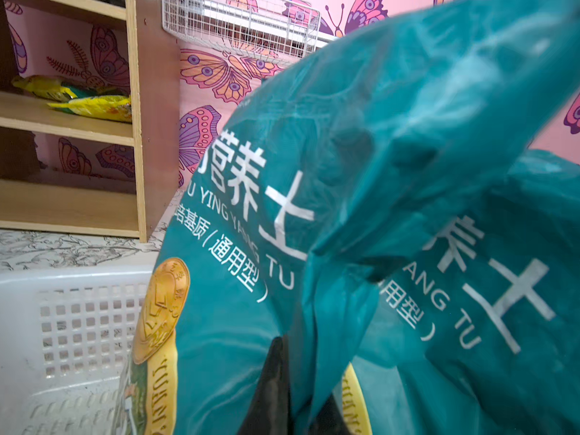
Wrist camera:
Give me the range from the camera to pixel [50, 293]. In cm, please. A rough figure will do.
approximately 21cm

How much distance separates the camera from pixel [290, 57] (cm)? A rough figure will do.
approximately 57cm

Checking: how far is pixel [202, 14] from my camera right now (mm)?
approximately 500mm

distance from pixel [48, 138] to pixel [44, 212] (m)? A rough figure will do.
approximately 0.28m

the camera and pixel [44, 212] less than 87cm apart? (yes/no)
yes

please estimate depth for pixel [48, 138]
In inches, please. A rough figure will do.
approximately 23in

